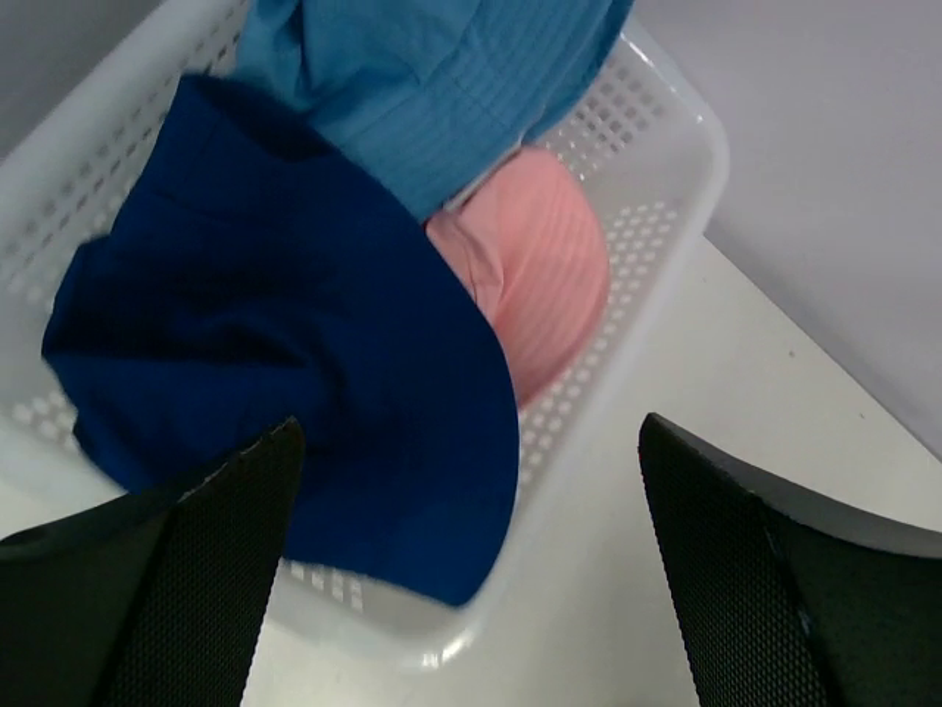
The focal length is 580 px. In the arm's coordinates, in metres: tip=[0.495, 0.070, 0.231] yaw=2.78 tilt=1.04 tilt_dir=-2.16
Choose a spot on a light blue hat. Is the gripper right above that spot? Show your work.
Light blue hat: at (423, 87)
Going straight down, the gripper lands at: (370, 426)
Offset right in the image: about 0.019 m
Offset up in the image: about 0.163 m
Image right, in the arm's axes = (cos(yaw), sin(yaw)) = (cos(2.78), sin(2.78)) = (-0.935, 0.354)
Image up, in the arm's axes = (-sin(yaw), cos(yaw)) = (-0.354, -0.935)
Move = offset right * image right + offset up * image up = 0.019 * (-0.935, 0.354) + 0.163 * (-0.354, -0.935) = (-0.075, -0.146) m
Target = tip + move = (0.495, 0.070) + (-0.075, -0.146) = (0.420, -0.076) m
Distance to move = sqrt((-0.075)^2 + (-0.146)^2) = 0.164 m
Lined up (within 0.02 m)? 0.164 >= 0.02, so no
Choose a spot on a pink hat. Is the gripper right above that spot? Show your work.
Pink hat: at (524, 243)
Going straight down, the gripper lands at: (370, 426)
Offset right in the image: about 0.084 m
Offset up in the image: about 0.098 m
Image right, in the arm's axes = (cos(yaw), sin(yaw)) = (cos(2.78), sin(2.78)) = (-0.935, 0.354)
Image up, in the arm's axes = (-sin(yaw), cos(yaw)) = (-0.354, -0.935)
Move = offset right * image right + offset up * image up = 0.084 * (-0.935, 0.354) + 0.098 * (-0.354, -0.935) = (-0.113, -0.062) m
Target = tip + move = (0.495, 0.070) + (-0.113, -0.062) = (0.382, 0.008) m
Distance to move = sqrt((-0.113)^2 + (-0.062)^2) = 0.129 m
Lined up (within 0.02 m)? 0.129 >= 0.02, so no
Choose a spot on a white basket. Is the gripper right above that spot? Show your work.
White basket: at (645, 148)
Going straight down, the gripper lands at: (370, 426)
Offset right in the image: about 0.169 m
Offset up in the image: about 0.170 m
Image right, in the arm's axes = (cos(yaw), sin(yaw)) = (cos(2.78), sin(2.78)) = (-0.935, 0.354)
Image up, in the arm's axes = (-sin(yaw), cos(yaw)) = (-0.354, -0.935)
Move = offset right * image right + offset up * image up = 0.169 * (-0.935, 0.354) + 0.170 * (-0.354, -0.935) = (-0.218, -0.099) m
Target = tip + move = (0.495, 0.070) + (-0.218, -0.099) = (0.277, -0.029) m
Distance to move = sqrt((-0.218)^2 + (-0.099)^2) = 0.239 m
Lined up (within 0.02 m)? 0.239 >= 0.02, so no
